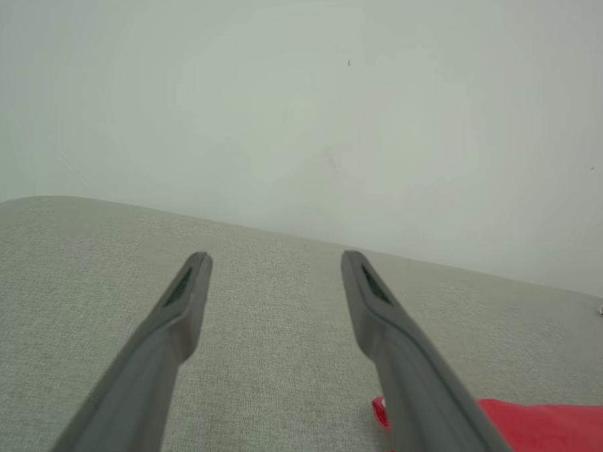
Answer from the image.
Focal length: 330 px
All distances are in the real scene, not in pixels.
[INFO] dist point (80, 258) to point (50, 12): 37.2 cm
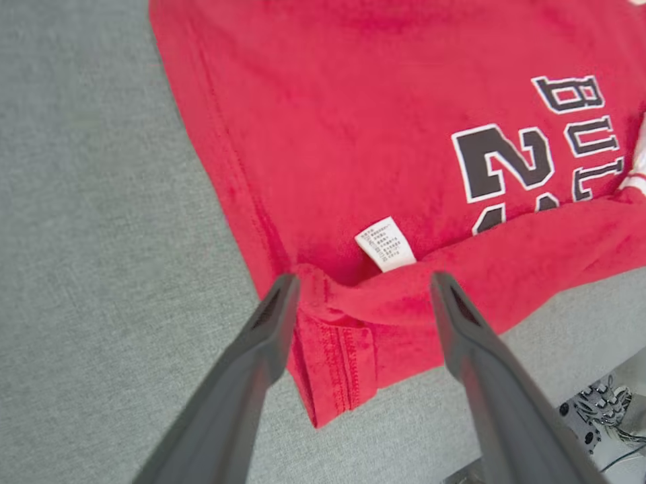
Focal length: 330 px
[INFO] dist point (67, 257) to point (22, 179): 4.1 cm
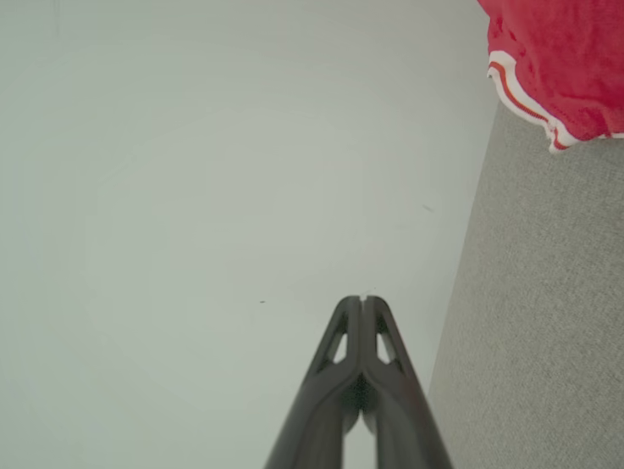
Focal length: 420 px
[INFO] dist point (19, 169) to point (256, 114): 27.5 cm
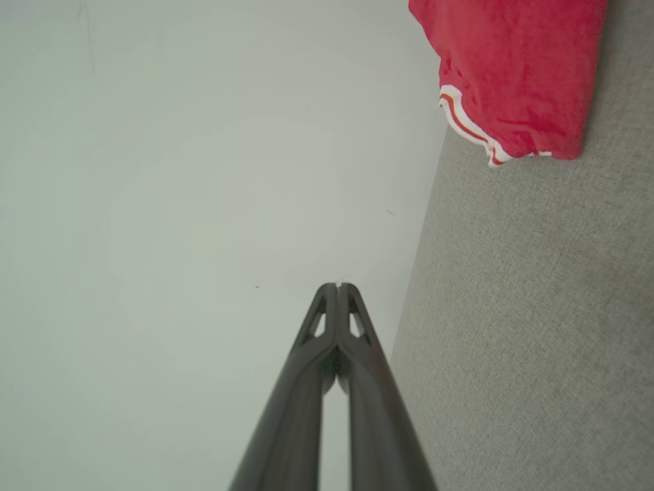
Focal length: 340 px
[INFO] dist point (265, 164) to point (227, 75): 11.5 cm
